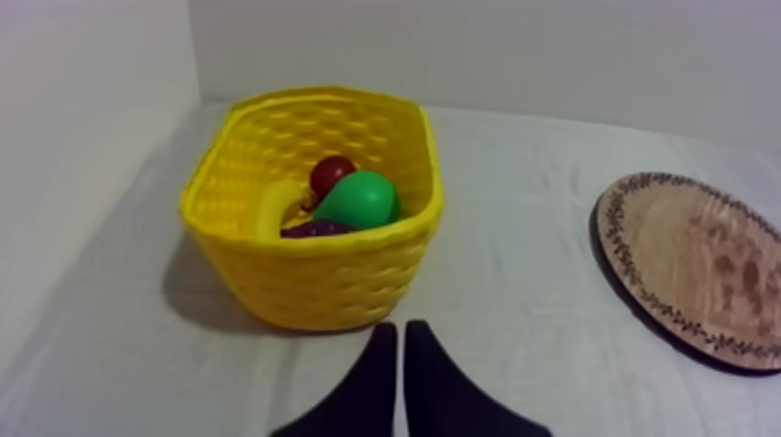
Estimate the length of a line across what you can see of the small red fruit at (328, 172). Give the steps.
True size ≈ 4.6 cm
Opposite edges: (312, 187), (346, 158)
Size in the image = √((346 - 312)² + (187 - 158)²) = 45 px
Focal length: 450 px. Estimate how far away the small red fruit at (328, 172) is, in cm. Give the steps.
Depth = focal length × true size / size in the image = 450 × 4.6 / 45 = 46.0 cm
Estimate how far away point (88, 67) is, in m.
0.395
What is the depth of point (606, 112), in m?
0.647
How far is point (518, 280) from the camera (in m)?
0.394
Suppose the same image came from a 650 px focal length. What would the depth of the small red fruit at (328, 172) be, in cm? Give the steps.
Depth = focal length × true size / size in the image = 650 × 4.6 / 45 = 66.4 cm
